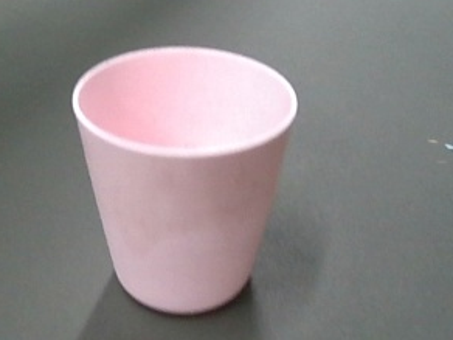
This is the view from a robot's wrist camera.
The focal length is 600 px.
A ruler laid along the cup would read about 10 centimetres.
Measured across, the cup comes to 7 centimetres.
The distance between the lens and the cup is 18 centimetres.
